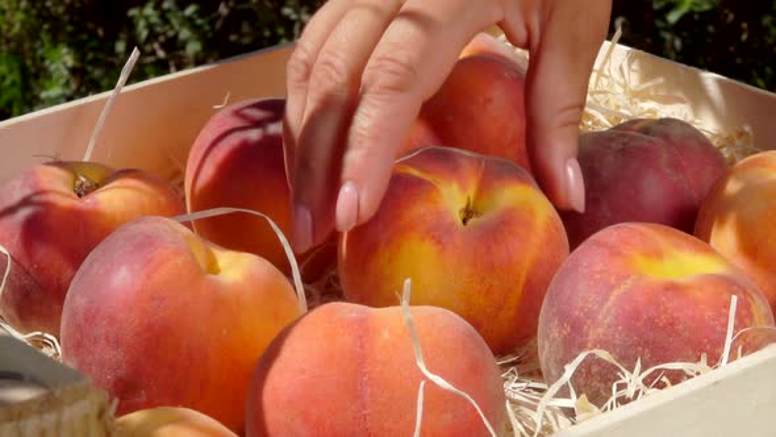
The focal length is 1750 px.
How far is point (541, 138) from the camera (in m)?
0.62
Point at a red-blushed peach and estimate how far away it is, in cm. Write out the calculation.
Pixel: (459, 242)
Edges: (343, 234), (562, 261)
Size in pixels = √((562 - 343)² + (261 - 234)²) = 221 px
Real size ≈ 7.3 cm
Depth = focal length × real size / size in pixels = 1750 × 7.3 / 221 = 57.8 cm
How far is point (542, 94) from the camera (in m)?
0.62
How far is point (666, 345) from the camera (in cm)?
52.9
